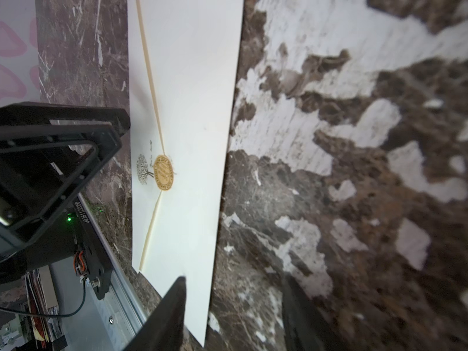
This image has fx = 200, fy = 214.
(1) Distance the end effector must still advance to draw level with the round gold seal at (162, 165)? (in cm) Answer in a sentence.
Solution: Along where the gripper points, the separation between its tips and the round gold seal at (162, 165) is 7.6 cm.
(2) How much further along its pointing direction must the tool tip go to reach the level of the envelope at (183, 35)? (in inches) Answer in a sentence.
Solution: Along where the gripper points, the separation between its tips and the envelope at (183, 35) is 3.1 in.
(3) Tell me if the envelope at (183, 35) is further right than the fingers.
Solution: No
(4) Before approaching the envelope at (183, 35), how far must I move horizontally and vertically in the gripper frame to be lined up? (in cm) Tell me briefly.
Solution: Shift 3.1 cm to the left and 10.6 cm up.
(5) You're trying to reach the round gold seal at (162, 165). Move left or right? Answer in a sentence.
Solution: Relative to my fingers, the round gold seal at (162, 165) is on my left.
